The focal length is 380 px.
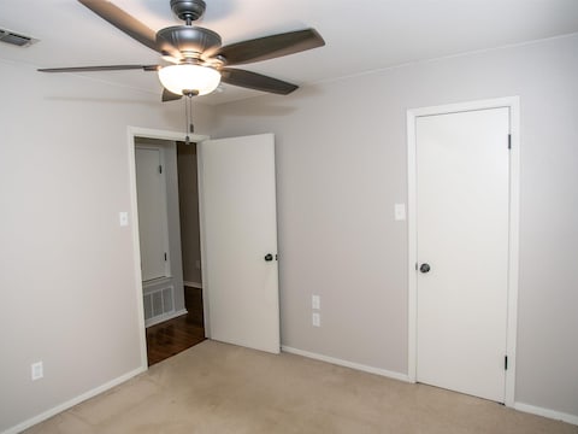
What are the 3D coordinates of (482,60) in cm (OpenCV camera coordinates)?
(126, -102, 249)

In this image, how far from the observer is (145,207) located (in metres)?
4.45

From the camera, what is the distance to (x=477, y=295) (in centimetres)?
262

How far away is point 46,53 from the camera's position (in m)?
2.27

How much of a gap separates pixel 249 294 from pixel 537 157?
2.53 m

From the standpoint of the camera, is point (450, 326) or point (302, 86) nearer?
point (450, 326)

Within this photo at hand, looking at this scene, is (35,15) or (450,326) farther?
(450,326)

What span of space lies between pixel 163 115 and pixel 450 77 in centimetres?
234

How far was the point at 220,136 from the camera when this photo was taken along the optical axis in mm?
3831

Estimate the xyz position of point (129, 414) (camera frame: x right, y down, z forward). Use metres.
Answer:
(-1.10, 1.36, 2.59)

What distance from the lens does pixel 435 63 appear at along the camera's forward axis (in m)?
2.64

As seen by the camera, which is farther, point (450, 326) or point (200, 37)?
point (450, 326)

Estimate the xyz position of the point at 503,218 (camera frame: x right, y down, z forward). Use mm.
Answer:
(1404, 12, 2495)

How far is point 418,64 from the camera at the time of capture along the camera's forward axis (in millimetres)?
2696

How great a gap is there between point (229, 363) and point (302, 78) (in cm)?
248

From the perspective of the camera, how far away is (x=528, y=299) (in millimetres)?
2454

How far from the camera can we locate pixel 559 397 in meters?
2.39

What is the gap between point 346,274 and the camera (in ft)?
10.3

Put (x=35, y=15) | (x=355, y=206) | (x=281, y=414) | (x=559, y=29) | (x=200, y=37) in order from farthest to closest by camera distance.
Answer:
(x=355, y=206) > (x=281, y=414) > (x=559, y=29) > (x=35, y=15) > (x=200, y=37)

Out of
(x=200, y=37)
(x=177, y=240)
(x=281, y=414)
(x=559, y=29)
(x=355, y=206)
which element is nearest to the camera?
(x=200, y=37)

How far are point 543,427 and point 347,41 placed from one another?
8.56 ft

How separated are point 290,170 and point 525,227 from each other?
1835 millimetres

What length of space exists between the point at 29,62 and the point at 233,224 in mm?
1977
